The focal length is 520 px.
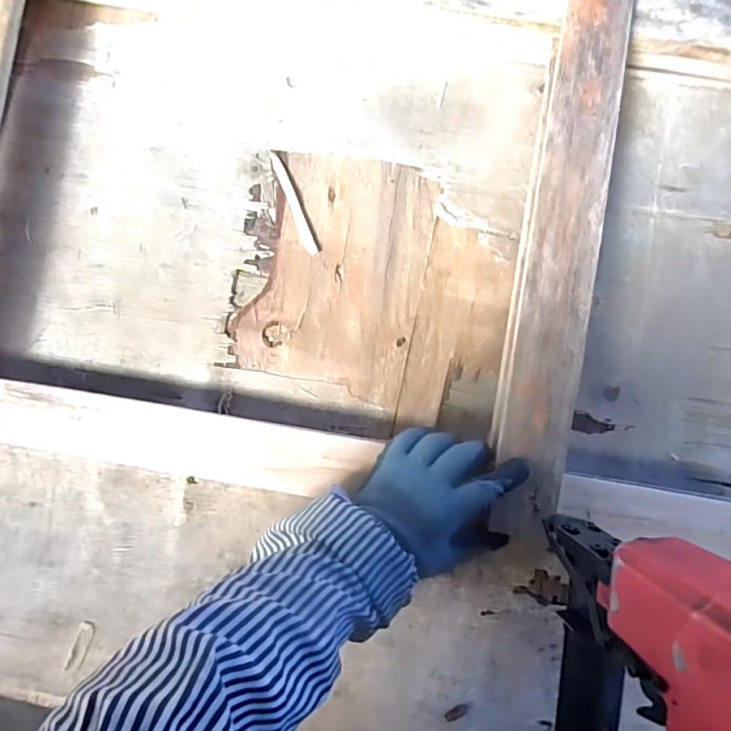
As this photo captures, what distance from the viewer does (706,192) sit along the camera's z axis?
1.726 ft

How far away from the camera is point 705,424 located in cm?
50.6

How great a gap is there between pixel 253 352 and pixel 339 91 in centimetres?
28.9

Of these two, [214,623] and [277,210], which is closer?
[214,623]

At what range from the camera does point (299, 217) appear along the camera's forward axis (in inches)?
21.16

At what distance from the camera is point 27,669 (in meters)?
0.51

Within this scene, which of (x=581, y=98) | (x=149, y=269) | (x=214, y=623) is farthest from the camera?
(x=149, y=269)

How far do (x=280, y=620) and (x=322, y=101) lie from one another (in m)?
0.49

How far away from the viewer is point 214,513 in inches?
20.25

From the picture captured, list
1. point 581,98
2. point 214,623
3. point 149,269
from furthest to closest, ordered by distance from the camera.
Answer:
point 149,269, point 581,98, point 214,623

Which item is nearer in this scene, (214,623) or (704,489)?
(214,623)

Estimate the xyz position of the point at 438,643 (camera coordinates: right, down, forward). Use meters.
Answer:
(0.069, 0.264, 0.494)

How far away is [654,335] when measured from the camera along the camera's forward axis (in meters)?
0.52

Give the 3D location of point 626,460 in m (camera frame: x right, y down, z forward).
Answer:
(0.253, 0.092, 0.506)

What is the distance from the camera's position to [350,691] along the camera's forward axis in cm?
49.8

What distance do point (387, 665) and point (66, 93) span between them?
669 mm

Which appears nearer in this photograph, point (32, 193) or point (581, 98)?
point (581, 98)

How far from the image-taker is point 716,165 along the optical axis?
53.0cm

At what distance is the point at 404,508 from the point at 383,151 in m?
0.36

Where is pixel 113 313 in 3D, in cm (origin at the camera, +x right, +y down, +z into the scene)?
(-25.6, -5.3, 52.7)

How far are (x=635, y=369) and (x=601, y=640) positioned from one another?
272 mm

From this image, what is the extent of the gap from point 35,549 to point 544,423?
1.663 ft

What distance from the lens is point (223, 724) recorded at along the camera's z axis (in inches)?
9.21
